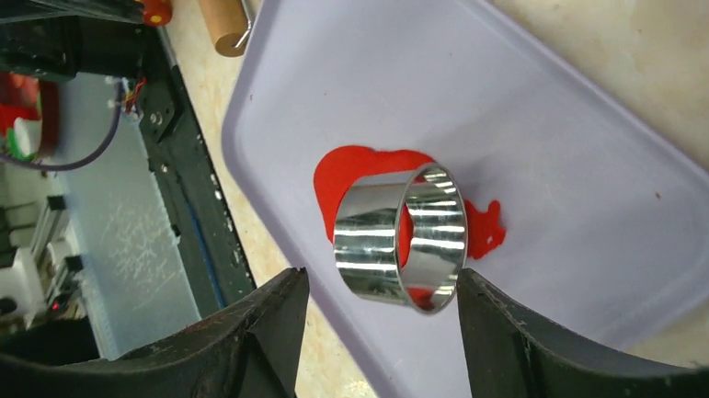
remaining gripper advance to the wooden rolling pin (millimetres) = 226
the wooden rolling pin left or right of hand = left
